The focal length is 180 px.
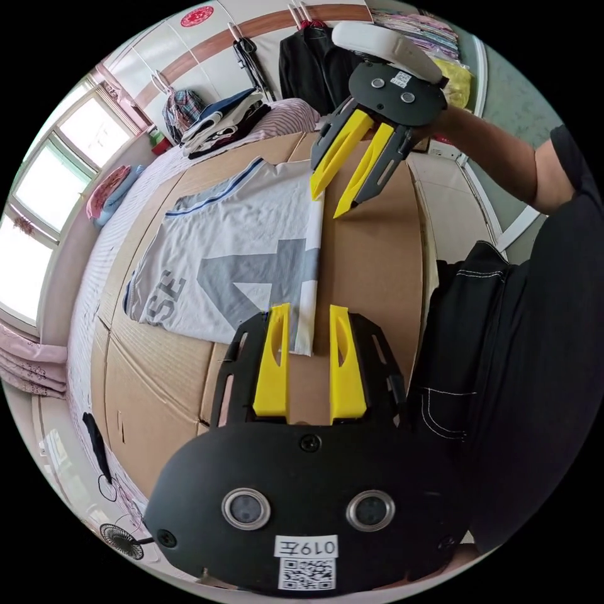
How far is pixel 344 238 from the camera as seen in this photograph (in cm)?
30.4

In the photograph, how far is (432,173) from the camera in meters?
1.229

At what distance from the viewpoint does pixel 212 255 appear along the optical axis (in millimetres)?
352

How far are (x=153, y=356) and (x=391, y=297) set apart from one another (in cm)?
54.1

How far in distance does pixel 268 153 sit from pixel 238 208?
0.985 ft

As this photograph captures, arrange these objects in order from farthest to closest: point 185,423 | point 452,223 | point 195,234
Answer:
point 452,223 → point 195,234 → point 185,423

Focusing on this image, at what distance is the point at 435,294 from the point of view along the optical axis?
26.2 centimetres

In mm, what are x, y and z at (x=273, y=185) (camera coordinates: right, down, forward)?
(-75, -285, 361)

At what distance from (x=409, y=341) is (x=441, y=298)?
102 mm

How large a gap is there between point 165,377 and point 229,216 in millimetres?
404

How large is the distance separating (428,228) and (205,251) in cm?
48.2

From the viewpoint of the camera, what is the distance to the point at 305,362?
26.2 centimetres

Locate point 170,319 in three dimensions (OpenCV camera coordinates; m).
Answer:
(-0.320, 0.033, 0.349)

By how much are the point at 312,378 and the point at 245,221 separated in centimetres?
33.2

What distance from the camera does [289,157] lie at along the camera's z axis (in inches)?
16.62

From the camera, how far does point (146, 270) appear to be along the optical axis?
409 mm

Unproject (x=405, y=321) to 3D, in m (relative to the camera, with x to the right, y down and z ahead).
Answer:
(0.156, 0.025, 0.248)

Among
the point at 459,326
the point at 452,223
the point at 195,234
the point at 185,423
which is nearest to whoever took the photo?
the point at 459,326

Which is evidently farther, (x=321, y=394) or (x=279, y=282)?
(x=279, y=282)

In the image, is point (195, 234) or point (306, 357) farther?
point (195, 234)

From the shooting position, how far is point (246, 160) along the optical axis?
0.475 metres

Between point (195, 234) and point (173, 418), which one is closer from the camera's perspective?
point (173, 418)

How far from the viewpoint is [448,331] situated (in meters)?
0.222
